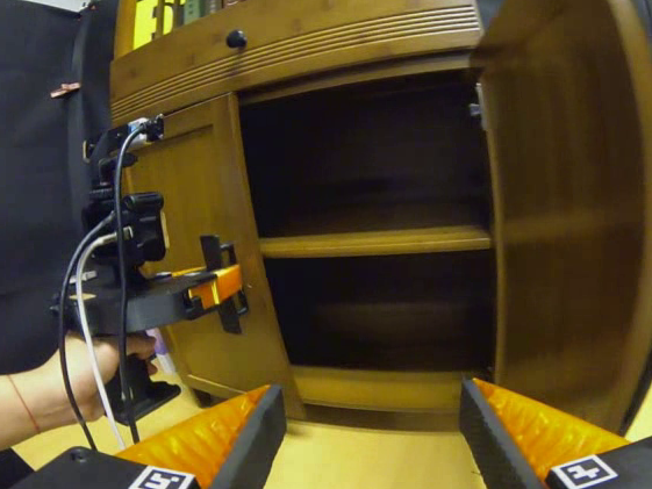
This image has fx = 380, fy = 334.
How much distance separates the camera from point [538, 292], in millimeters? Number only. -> 249
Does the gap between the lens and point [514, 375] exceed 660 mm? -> no
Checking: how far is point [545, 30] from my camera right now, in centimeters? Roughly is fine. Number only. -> 13
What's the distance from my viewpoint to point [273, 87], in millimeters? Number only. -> 423
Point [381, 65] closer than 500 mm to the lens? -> yes
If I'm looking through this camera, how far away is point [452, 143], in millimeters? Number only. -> 672
